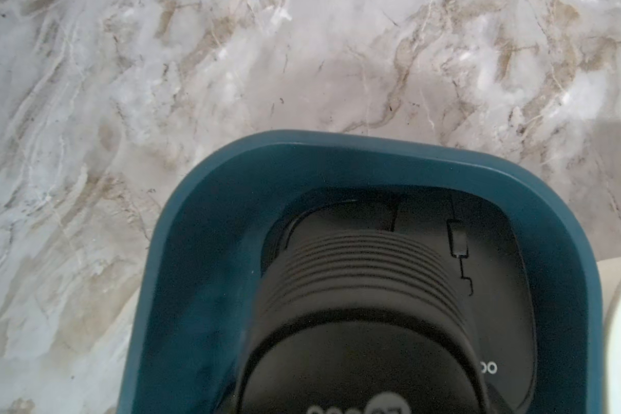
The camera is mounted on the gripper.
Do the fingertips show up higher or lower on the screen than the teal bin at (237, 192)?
lower

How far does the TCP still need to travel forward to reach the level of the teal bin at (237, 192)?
7.3 centimeters

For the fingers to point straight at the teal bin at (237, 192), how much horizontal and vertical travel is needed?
left by 4.9 centimeters and up by 2.8 centimeters

